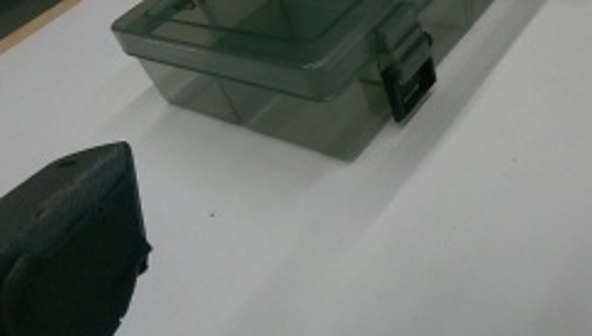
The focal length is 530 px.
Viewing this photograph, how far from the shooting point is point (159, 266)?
201mm

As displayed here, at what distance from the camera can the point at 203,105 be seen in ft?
0.845

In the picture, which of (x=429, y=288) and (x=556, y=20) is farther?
(x=556, y=20)

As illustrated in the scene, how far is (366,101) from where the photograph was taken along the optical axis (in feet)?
0.650

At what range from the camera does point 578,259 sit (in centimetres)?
14.4

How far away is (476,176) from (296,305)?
76 millimetres

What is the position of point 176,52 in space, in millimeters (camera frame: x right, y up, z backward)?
(-49, 49, -231)

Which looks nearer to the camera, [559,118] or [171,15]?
[559,118]

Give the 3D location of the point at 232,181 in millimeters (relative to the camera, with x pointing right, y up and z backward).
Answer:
(-25, -6, -223)

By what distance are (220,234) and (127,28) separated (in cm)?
11.7

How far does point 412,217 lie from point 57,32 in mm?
345

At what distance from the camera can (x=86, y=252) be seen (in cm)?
8.0

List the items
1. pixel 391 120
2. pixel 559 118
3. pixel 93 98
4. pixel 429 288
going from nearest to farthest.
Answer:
pixel 429 288 → pixel 559 118 → pixel 391 120 → pixel 93 98

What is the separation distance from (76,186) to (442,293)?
10.9 cm

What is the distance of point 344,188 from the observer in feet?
0.647

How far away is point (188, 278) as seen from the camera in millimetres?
191

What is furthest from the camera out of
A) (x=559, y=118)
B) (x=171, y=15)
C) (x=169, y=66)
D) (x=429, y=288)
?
(x=171, y=15)

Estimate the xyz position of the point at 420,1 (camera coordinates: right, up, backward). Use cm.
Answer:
(4.9, 6.5, -20.4)

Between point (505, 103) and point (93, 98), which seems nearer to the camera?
point (505, 103)

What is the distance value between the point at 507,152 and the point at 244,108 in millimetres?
110

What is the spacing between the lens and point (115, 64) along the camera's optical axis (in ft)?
1.128

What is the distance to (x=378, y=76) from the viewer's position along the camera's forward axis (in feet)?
0.643

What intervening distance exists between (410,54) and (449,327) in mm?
102
